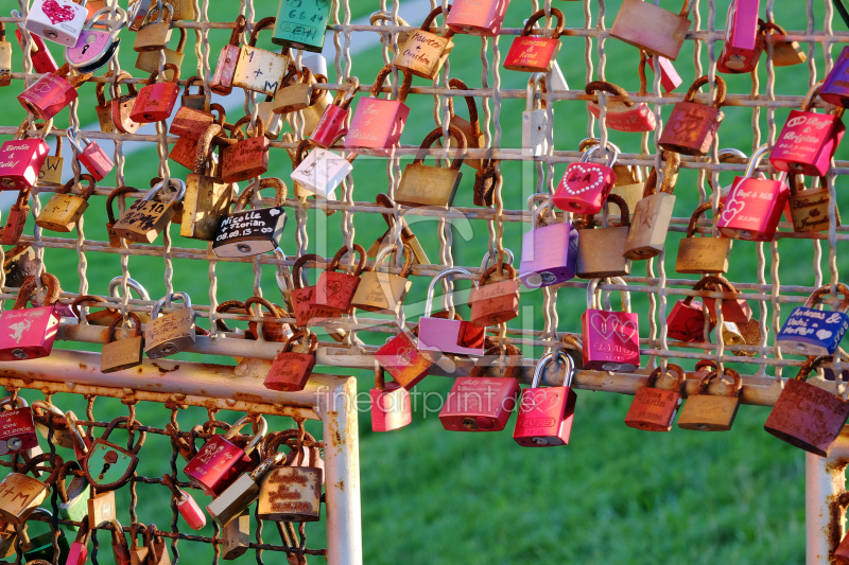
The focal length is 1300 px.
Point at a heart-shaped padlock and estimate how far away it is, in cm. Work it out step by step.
Pixel: (586, 184)
Endpoints: (565, 209), (616, 149)
Span in pixels = √((616 - 565)² + (209 - 149)²) = 79 px
Actual span ≈ 5.0 cm
Distance = focal length × actual span / span in pixels = 1300 × 5.0 / 79 = 82.3 cm
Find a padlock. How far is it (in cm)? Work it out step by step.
Pixel: (653, 213)
Endpoints: (637, 260), (674, 153)
Span in pixels = √((674 - 637)² + (260 - 153)²) = 113 px
Actual span ≈ 7.2 cm
Distance = focal length × actual span / span in pixels = 1300 × 7.2 / 113 = 82.8 cm
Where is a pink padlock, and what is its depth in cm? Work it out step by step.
Pixel: (754, 205)
Endpoints: (742, 239), (768, 145)
Span in pixels = √((768 - 742)² + (239 - 145)²) = 98 px
Actual span ≈ 6.1 cm
Distance = focal length × actual span / span in pixels = 1300 × 6.1 / 98 = 80.9 cm
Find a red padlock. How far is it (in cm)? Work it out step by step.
Pixel: (547, 408)
Endpoints: (534, 446), (562, 351)
Span in pixels = √((562 - 534)² + (446 - 351)²) = 99 px
Actual span ≈ 6.6 cm
Distance = focal length × actual span / span in pixels = 1300 × 6.6 / 99 = 86.7 cm
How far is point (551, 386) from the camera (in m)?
0.882
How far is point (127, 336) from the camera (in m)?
0.976
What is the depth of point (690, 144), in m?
0.820
